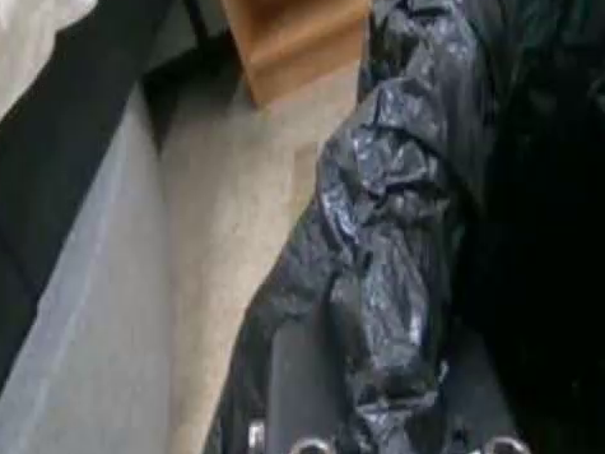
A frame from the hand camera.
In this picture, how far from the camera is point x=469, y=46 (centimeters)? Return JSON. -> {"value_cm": 13.2}
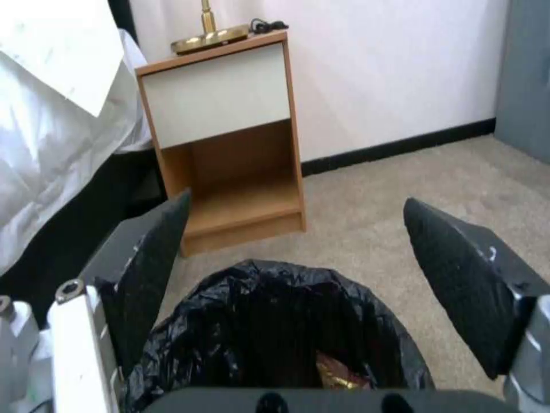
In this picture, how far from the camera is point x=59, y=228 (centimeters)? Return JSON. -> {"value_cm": 49.2}
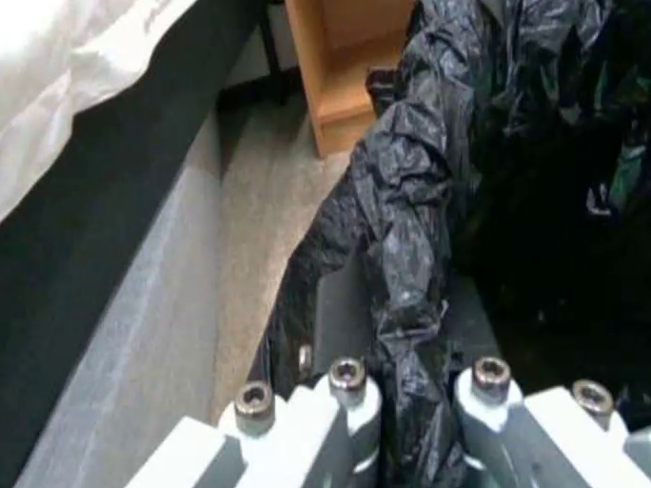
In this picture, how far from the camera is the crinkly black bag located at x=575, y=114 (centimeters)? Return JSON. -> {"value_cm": 16.8}
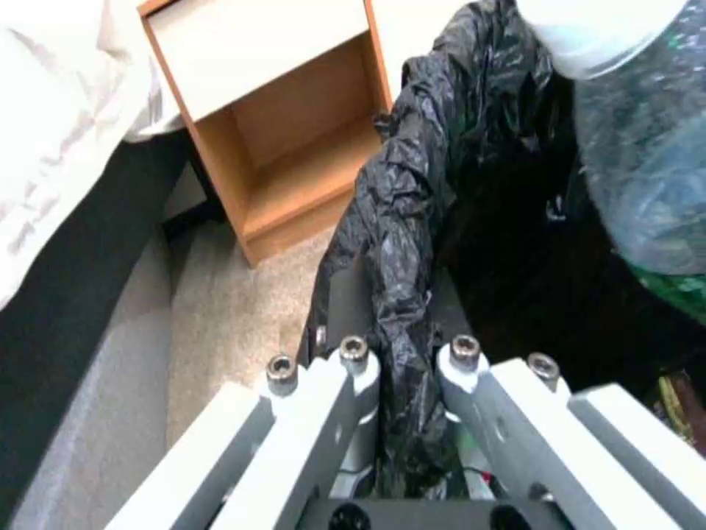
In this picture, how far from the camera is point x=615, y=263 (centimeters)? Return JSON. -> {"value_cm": 20.2}
